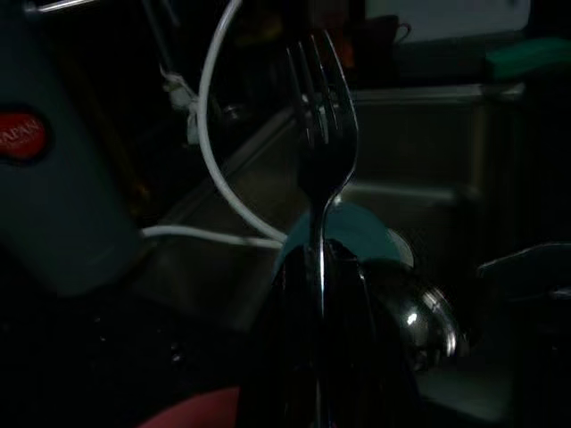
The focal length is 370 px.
### the depth at the fork seen at (322, 151)?
11.6 centimetres

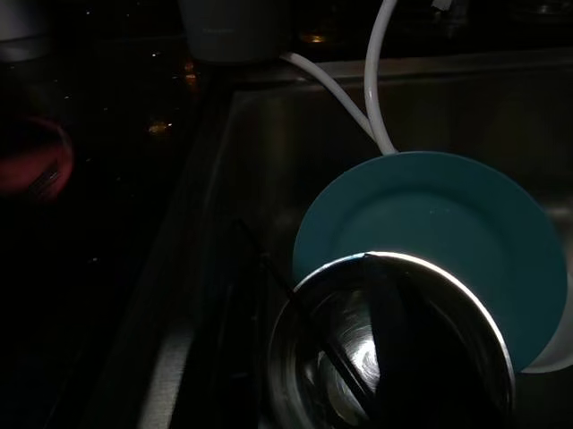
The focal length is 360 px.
### the depth at the spot at (525, 239)?
25.9 centimetres

